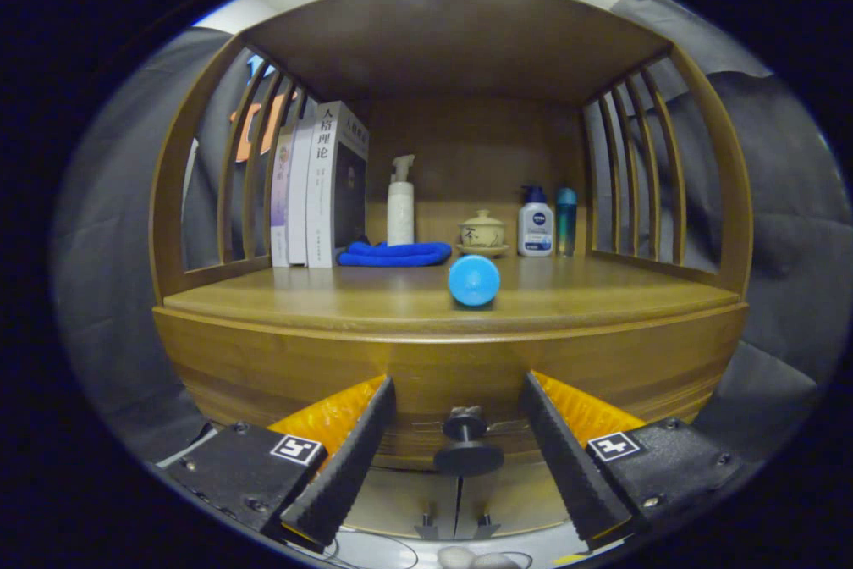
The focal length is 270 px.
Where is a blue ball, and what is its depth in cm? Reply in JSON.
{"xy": [474, 273], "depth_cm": 16.2}
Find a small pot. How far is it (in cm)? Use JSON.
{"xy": [481, 229], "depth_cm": 39.9}
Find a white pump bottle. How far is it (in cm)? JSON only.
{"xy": [399, 195], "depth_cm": 41.0}
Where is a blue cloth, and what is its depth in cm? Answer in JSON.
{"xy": [418, 254], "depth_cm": 33.8}
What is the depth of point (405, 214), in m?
0.419
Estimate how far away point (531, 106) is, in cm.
43.0
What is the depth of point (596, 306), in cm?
15.4
